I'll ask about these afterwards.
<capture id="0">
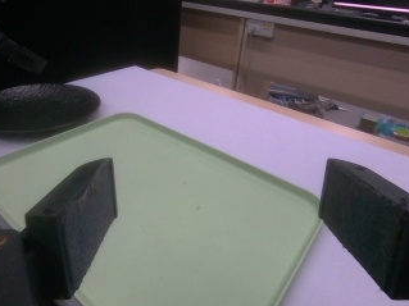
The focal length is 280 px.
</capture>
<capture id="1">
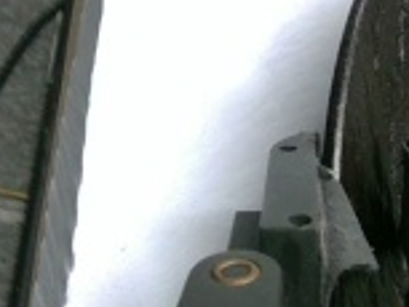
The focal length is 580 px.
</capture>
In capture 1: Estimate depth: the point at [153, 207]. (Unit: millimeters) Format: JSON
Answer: {"value_mm": 125}
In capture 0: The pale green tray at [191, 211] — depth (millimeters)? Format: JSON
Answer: {"value_mm": 324}
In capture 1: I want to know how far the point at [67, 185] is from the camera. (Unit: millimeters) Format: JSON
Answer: {"value_mm": 121}
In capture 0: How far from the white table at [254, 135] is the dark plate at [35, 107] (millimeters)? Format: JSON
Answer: {"value_mm": 405}
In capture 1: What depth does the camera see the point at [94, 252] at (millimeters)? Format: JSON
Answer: {"value_mm": 117}
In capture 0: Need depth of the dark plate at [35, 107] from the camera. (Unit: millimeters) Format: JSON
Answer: {"value_mm": 502}
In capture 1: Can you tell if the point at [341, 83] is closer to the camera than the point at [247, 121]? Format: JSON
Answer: {"value": true}
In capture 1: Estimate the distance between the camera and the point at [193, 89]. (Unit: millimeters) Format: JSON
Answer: {"value_mm": 137}
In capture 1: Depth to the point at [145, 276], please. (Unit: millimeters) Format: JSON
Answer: {"value_mm": 120}
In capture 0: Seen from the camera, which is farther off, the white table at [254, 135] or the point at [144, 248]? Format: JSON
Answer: {"value": "white table at [254, 135]"}
